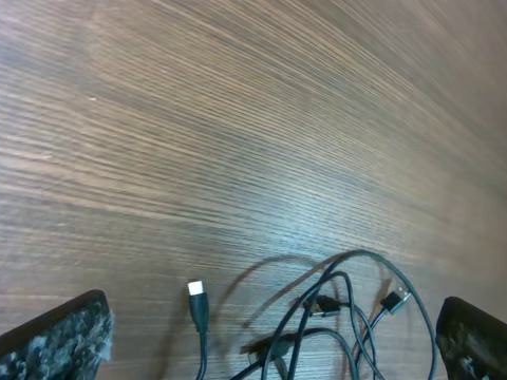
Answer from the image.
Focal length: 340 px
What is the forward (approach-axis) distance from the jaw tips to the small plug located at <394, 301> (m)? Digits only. 0.162
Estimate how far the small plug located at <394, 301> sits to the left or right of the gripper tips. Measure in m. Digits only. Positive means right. +0.105
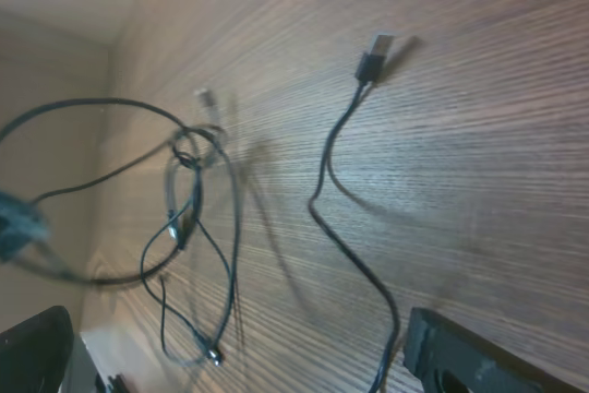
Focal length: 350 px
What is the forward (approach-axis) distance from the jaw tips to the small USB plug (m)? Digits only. 0.162
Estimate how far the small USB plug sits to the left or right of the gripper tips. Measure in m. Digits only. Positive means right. +0.079
